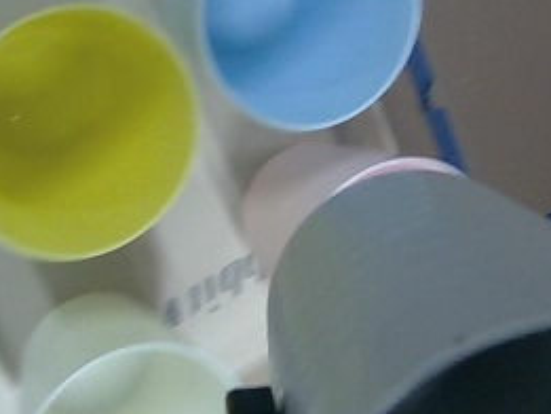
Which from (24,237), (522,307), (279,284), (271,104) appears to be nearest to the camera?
(522,307)

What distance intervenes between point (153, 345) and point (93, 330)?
0.04 meters

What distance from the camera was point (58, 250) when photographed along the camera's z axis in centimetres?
29.1

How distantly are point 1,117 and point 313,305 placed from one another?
0.19 m

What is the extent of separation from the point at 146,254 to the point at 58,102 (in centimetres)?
8.7

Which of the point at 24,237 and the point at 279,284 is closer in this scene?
the point at 279,284

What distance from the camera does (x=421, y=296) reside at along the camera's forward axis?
0.456 feet

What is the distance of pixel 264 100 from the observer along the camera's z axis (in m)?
0.32

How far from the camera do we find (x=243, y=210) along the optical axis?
1.282ft

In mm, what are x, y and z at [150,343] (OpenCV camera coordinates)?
(-39, 42, 306)

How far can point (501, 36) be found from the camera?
1.428 feet

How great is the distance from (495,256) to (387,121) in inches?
11.02

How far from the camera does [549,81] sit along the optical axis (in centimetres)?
45.1

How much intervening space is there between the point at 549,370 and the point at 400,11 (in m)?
0.16

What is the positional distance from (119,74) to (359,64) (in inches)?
3.22

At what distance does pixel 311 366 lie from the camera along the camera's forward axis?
14.6 centimetres

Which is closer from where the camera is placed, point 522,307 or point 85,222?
point 522,307

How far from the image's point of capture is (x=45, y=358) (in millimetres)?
336

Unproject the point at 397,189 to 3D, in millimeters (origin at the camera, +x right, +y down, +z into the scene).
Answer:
(22, -3, 182)

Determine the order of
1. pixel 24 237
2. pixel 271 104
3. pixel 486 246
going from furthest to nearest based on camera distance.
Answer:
1. pixel 271 104
2. pixel 24 237
3. pixel 486 246

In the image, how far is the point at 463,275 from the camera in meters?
0.14

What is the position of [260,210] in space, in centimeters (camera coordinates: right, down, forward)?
(-0.6, 0.1, 37.4)
